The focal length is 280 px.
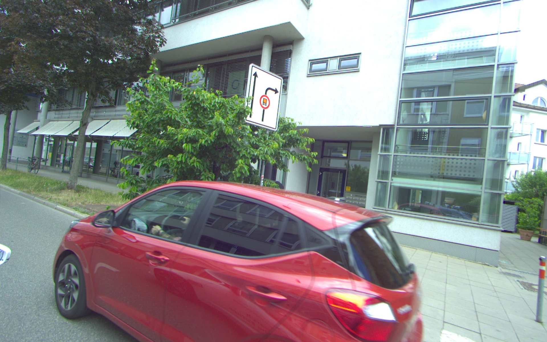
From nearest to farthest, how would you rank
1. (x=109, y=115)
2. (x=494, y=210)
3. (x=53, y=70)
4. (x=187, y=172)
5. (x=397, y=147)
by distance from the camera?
1. (x=187, y=172)
2. (x=494, y=210)
3. (x=397, y=147)
4. (x=53, y=70)
5. (x=109, y=115)

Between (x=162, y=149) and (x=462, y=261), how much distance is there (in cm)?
824

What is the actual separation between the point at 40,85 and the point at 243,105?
47.5ft

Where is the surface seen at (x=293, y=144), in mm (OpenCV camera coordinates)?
(458, -830, 7065)

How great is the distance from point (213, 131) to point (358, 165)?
39.3 ft

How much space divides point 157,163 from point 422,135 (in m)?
13.7

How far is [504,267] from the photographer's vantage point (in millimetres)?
7650

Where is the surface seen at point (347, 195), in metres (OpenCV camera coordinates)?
(3.26, 0.73, 12.61)

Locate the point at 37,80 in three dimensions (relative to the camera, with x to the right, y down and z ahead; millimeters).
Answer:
(-11645, -4619, 13779)

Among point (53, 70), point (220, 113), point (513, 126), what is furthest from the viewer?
point (53, 70)

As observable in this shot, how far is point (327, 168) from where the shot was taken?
1317 centimetres

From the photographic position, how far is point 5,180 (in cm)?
1156

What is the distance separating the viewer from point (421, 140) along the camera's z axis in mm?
12970

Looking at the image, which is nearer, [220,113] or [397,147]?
[220,113]

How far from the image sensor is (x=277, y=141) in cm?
673

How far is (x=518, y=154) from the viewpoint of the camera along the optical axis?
30.6 metres

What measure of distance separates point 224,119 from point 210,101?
424mm

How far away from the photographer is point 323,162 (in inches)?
601

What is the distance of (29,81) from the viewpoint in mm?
13628

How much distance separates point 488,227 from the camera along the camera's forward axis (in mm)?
7733

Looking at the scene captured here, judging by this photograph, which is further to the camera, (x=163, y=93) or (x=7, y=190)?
(x=7, y=190)

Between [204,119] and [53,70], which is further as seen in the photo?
[53,70]

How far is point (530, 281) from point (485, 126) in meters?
3.99
